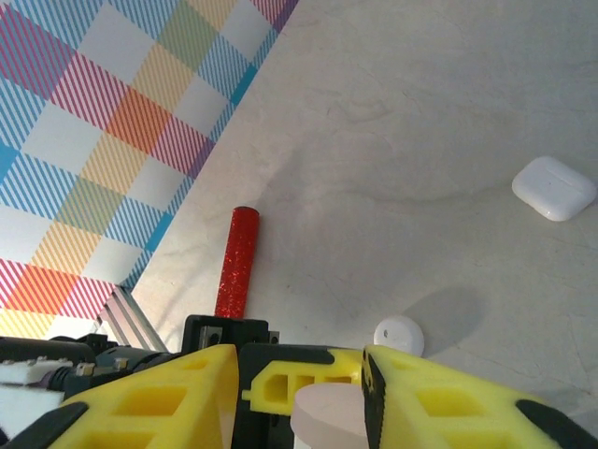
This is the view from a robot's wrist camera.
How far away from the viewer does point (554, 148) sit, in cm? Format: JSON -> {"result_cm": 34.7}
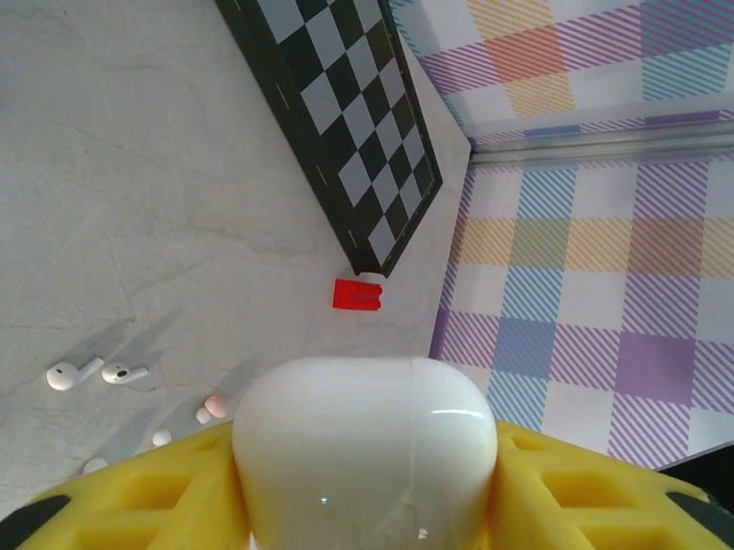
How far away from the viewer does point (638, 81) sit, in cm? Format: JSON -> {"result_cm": 59.8}
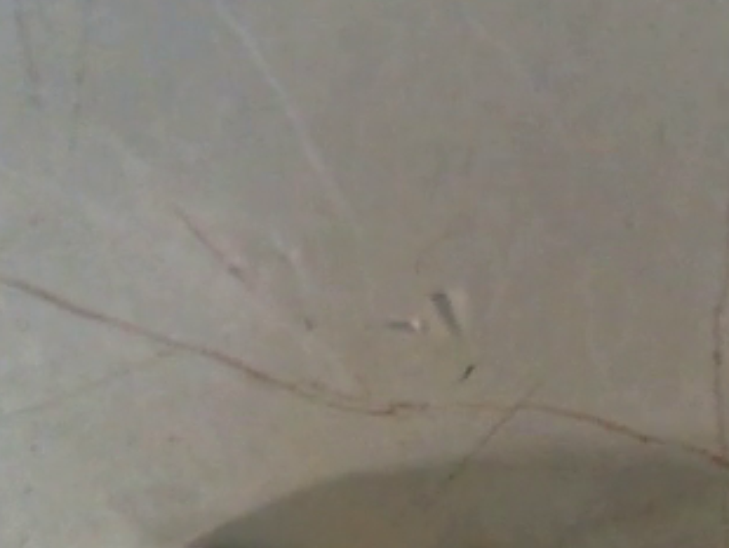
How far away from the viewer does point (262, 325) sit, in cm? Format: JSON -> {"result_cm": 7.3}
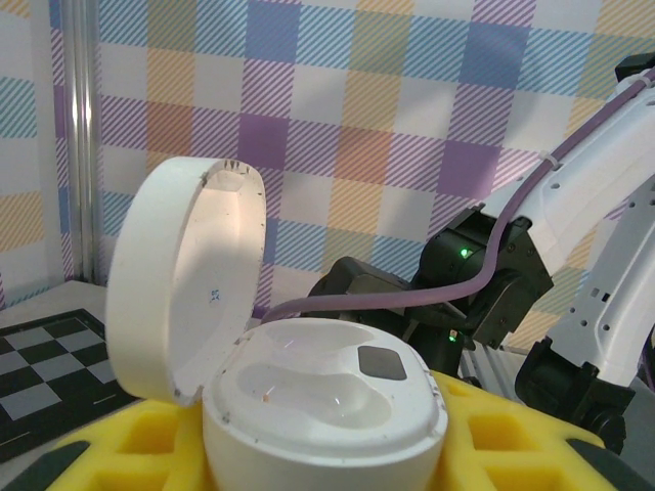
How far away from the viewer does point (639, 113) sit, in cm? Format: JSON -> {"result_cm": 28.5}
